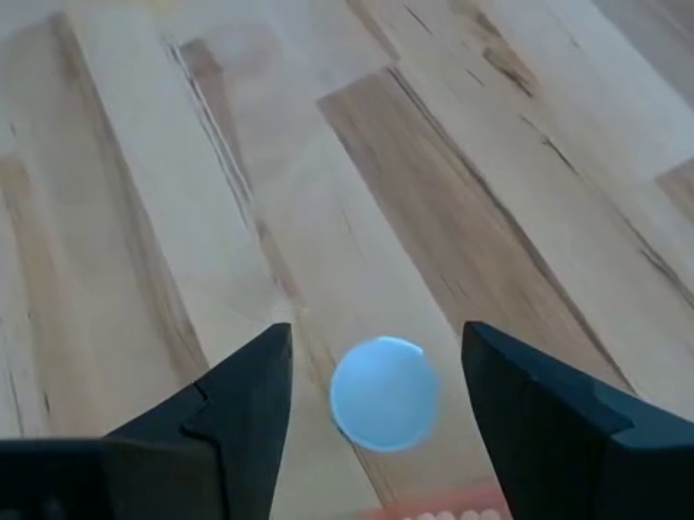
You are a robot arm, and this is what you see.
0.08 m — is the spot at (272, 276) closer than that to the camera?
A: No B: Yes
Answer:
A
What distance is there between the spot at (229, 386) and the spot at (354, 23)?
A: 1.46 m B: 0.75 m C: 0.20 m D: 0.38 m
Answer:
C
What's nearer the camera in this picture, the spot at (229, 386) or the spot at (135, 373)?
A: the spot at (229, 386) B: the spot at (135, 373)
Answer:
A
what is distance of the spot at (464, 20) to the camera
A: 0.21 m B: 0.05 m C: 0.02 m D: 0.10 m
Answer:
A
How far away from the viewer does the spot at (62, 291) sit?
A: 0.19 m B: 0.05 m C: 0.10 m
Answer:
A
What's the distance from my viewpoint to the spot at (153, 152)?
A: 0.21 m B: 0.07 m C: 0.12 m D: 0.04 m
Answer:
A
